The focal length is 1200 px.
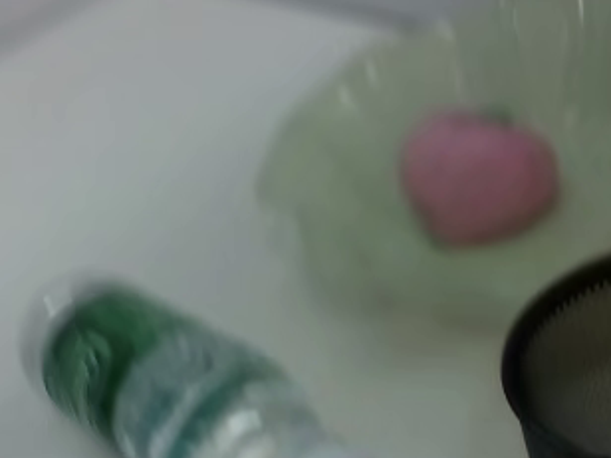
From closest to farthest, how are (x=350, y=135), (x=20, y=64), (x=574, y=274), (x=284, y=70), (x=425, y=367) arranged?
(x=574, y=274) < (x=425, y=367) < (x=350, y=135) < (x=284, y=70) < (x=20, y=64)

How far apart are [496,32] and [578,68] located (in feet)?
0.141

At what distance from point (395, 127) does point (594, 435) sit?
10.78 inches

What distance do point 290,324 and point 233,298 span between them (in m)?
0.043

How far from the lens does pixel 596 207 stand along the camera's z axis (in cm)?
51.7

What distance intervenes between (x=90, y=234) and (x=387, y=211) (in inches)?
7.20

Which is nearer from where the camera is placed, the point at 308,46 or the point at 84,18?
the point at 308,46

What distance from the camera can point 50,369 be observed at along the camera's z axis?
462 millimetres

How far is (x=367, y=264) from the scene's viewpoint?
0.518 m

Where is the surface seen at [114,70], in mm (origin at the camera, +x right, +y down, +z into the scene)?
(-129, -106, 820)

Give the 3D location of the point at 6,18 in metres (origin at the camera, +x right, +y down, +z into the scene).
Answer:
(-0.221, -0.155, 0.906)

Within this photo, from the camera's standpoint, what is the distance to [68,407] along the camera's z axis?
45.6 cm

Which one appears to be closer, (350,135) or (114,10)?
(350,135)

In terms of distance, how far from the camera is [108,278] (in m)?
0.600

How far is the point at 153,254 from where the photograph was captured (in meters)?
0.606

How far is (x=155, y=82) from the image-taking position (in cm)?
78.3

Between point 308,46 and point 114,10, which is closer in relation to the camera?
point 308,46

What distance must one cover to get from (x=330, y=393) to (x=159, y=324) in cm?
7.6

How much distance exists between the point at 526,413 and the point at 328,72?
44.9 centimetres

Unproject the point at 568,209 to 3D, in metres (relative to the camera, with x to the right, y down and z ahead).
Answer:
(0.113, -0.008, 0.522)

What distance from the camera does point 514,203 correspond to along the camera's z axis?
1.657ft

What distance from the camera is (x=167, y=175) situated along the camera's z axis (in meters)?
0.671

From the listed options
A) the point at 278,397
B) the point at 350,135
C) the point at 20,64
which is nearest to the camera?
the point at 278,397
